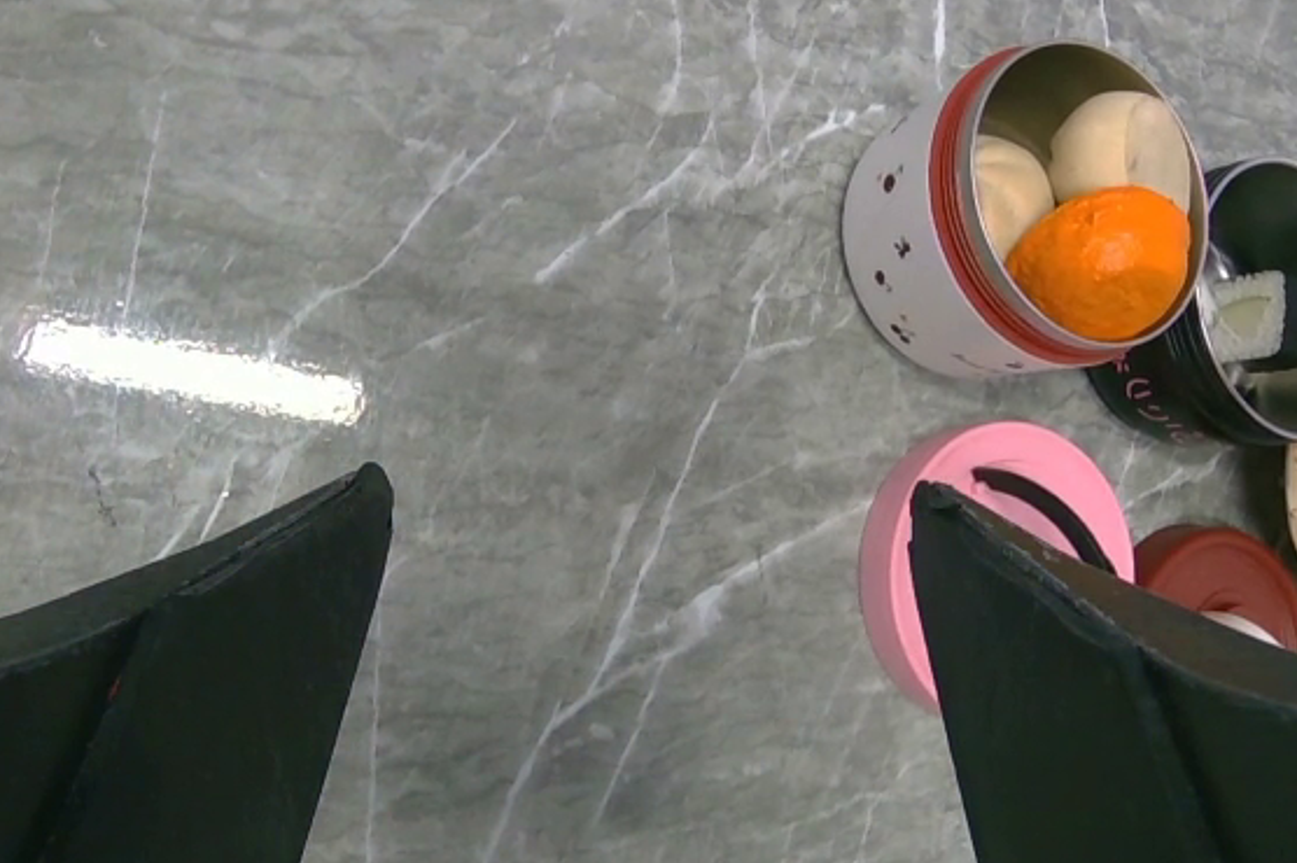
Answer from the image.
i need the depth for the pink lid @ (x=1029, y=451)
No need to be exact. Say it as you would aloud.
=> thirty-seven centimetres
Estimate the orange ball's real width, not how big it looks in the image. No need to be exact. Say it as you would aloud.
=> five centimetres
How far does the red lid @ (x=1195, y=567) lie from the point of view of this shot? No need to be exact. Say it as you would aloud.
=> forty centimetres
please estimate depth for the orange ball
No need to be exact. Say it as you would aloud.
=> twenty-nine centimetres
